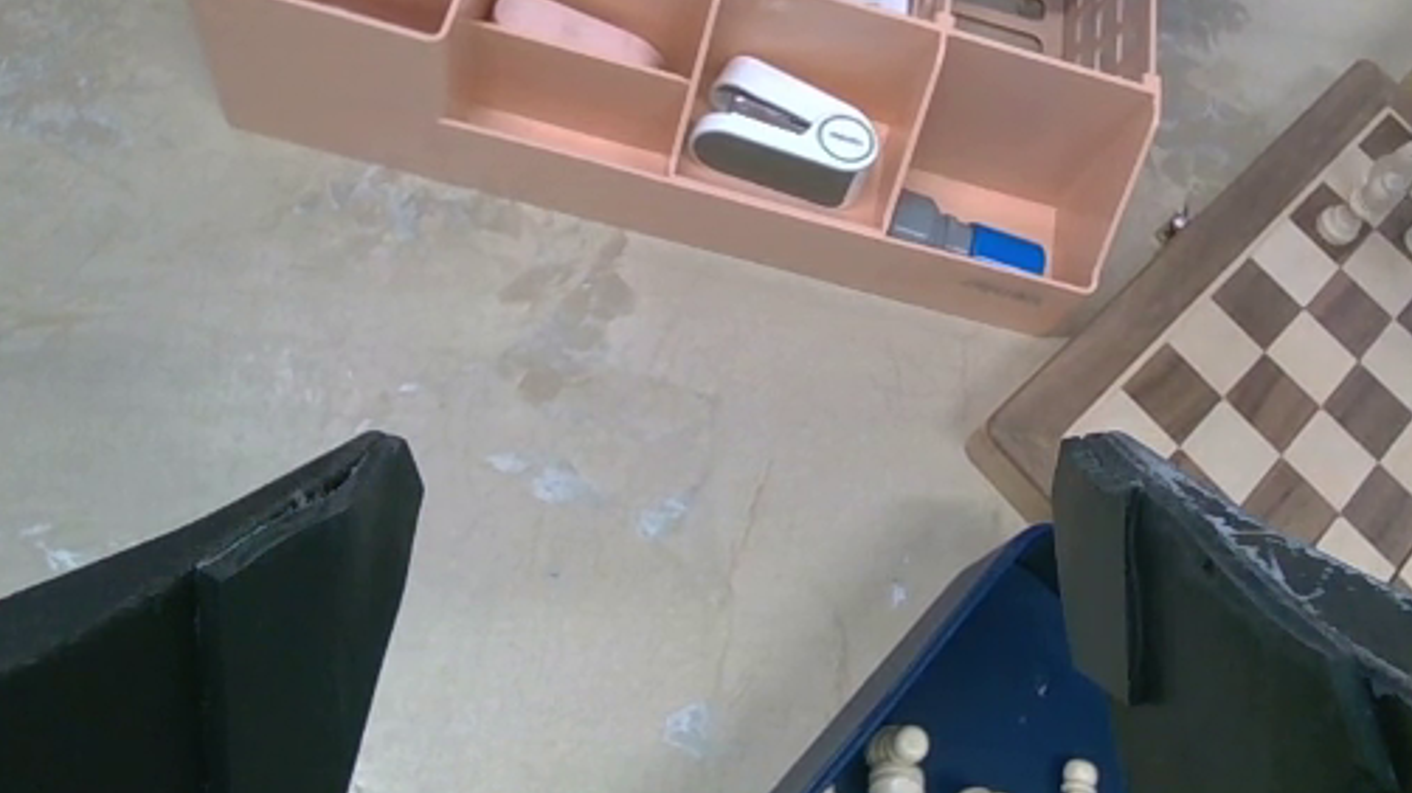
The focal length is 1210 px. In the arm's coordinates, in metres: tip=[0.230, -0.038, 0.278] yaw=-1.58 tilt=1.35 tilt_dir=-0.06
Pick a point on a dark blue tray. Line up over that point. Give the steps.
Dark blue tray: pixel (983, 681)
Spot straight below the gripper: (583, 744)
Offset right in the image ≈ 0.133 m
Offset up in the image ≈ 0.024 m
Image right, in the arm's axes = (cos(yaw), sin(yaw)) = (cos(-1.58), sin(-1.58)) = (-0.009, -1.000)
Image up, in the arm's axes = (-sin(yaw), cos(yaw)) = (1.000, -0.009)
Move = offset right × image right + offset up × image up = 0.133 × (-0.009, -1.000) + 0.024 × (1.000, -0.009) = (0.023, -0.133) m
Target = tip + move = (0.230, -0.038) + (0.023, -0.133) = (0.253, -0.171) m
Distance to move = √(0.023² + (-0.133)²) = 0.135 m
Lined up before the move (within 0.02 m)? 0.135 ≥ 0.02, so no
